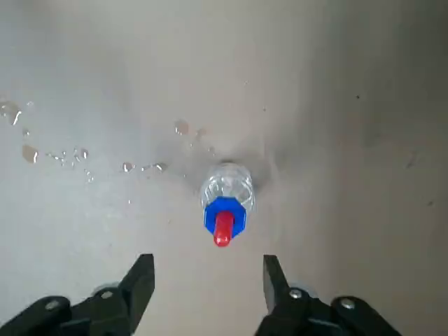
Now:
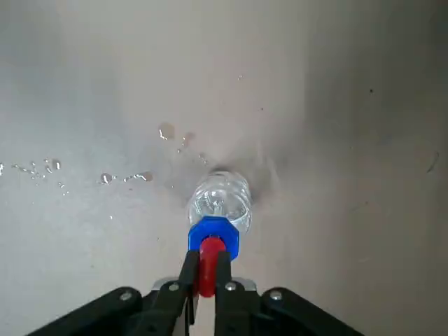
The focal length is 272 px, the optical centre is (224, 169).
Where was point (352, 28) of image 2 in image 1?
[344, 42]
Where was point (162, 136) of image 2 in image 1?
[177, 131]
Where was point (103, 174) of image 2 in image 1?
[124, 163]
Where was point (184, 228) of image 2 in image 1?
[196, 212]
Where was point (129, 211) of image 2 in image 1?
[146, 196]
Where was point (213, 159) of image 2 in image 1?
[222, 152]
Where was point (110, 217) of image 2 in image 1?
[129, 201]
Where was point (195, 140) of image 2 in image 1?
[206, 135]
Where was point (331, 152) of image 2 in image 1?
[324, 149]
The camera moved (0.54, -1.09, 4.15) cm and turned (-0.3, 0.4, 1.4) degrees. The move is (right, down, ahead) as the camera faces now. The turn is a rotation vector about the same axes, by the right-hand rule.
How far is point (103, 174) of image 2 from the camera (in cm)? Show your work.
Match in image 1: (124, 163)
Lens distortion: small
Without the rotation = (124, 163) rotated by (0.3, -0.4, -1.4) degrees = (122, 164)
Shift in x = 122 - 103 = 19 px
Pixels from centre = 122 - 224 = -102 px
Depth = (focal length × move right - pixels from centre × move ahead) / shift = (272 × 0.54 - (-102) × 4.15) / 19 = (146.88 - (-423.3)) / 19 = 570.18 / 19 = 30.0 cm
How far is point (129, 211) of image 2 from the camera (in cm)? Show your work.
Match in image 1: (146, 196)
Lens distortion: small
Without the rotation = (146, 196) rotated by (0.3, -0.4, -1.4) degrees = (145, 197)
Shift in x = 145 - 129 = 16 px
Pixels from centre = 145 - 224 = -79 px
Depth = (focal length × move right - pixels from centre × move ahead) / shift = (272 × 0.54 - (-79) × 4.15) / 16 = (146.88 - (-327.85)) / 16 = 474.73 / 16 = 29.7 cm
